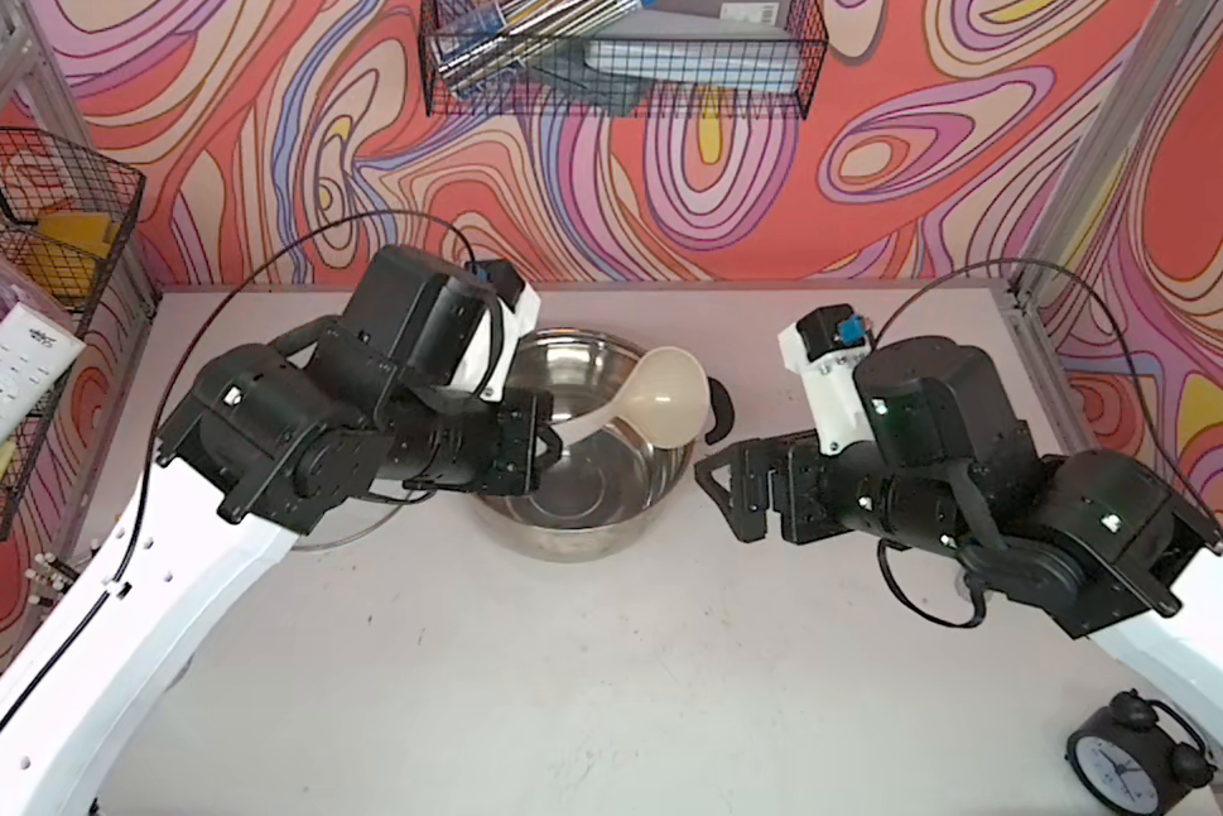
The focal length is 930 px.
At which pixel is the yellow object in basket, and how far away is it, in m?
(67, 248), 0.793 m
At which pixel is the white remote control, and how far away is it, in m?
(4, 368), 0.692 m
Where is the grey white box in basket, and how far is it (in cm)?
(735, 27), 90.1 cm
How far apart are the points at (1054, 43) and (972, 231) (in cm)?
26.8
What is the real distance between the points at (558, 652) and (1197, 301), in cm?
74.1
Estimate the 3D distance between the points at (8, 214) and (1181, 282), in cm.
119.9
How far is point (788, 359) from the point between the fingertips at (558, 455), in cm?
17.1
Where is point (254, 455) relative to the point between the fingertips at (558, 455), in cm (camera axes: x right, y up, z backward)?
-13.8, 2.2, 24.7
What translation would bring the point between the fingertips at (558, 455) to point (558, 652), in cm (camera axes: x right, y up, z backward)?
0.4, -21.9, -26.4
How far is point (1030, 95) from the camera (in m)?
1.060
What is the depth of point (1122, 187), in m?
1.078
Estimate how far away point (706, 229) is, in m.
1.210
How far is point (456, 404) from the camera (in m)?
0.536
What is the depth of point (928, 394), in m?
0.476
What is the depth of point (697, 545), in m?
0.987
